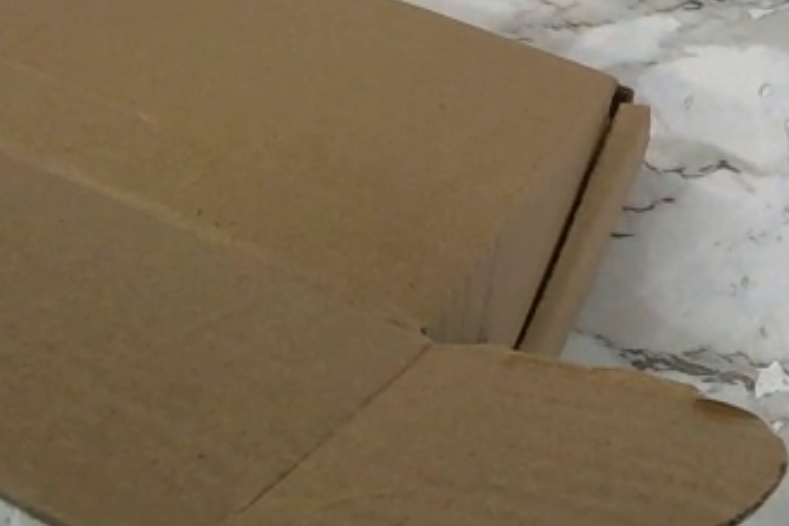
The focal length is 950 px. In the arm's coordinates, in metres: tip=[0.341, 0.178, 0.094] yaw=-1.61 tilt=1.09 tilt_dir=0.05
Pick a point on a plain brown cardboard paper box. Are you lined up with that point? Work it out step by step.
Plain brown cardboard paper box: pixel (170, 230)
Where the gripper would land if lowered straight down: (458, 368)
Gap right in the image ≈ -0.025 m
Gap up in the image ≈ 0.013 m
Image right, in the arm's axes = (cos(yaw), sin(yaw)) = (cos(-1.61), sin(-1.61)) = (-0.039, -0.999)
Image up, in the arm's axes = (-sin(yaw), cos(yaw)) = (0.999, -0.039)
Move = gap right · image right + gap up · image up = -0.025 · (-0.039, -0.999) + 0.013 · (0.999, -0.039) = (0.014, 0.024) m
Goal = tip + move = (0.341, 0.178) + (0.014, 0.024) = (0.355, 0.202) m
Length of the move = √(0.014² + 0.024²) = 0.028 m
Lined up (within 0.02 m)? 0.028 ≥ 0.02, so no
